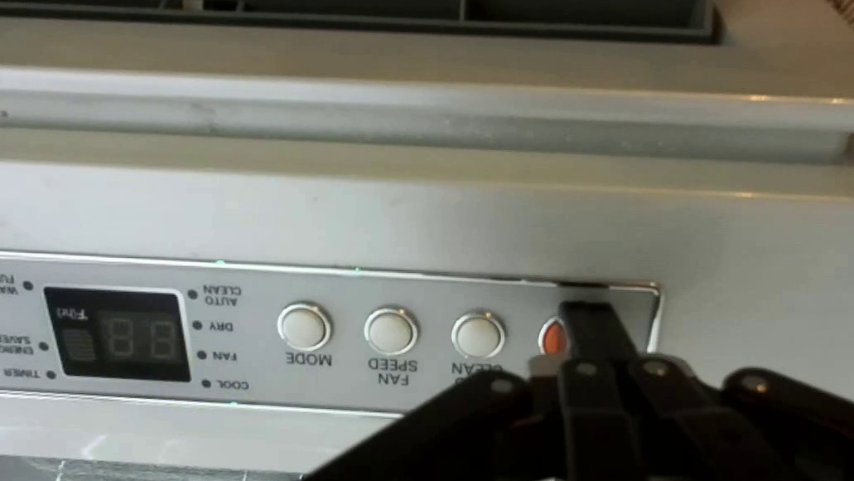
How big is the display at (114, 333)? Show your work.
True size ~ 3.9 cm
Endpoints: (54, 331), (184, 336)
Apparent size = sqrt((184 - 54)**2 + (336 - 331)**2) = 130 px
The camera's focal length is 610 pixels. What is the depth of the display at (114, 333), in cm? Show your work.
Distance from the camera = focal length * true size / apparent size = 610 * 3.9 / 130 = 18.3 cm
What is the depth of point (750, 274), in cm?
16.9
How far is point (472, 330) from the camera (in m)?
0.177
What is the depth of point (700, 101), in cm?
16.2
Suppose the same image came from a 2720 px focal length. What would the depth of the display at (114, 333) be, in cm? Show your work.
Distance from the camera = focal length * true size / apparent size = 2720 * 3.9 / 130 = 81.6 cm
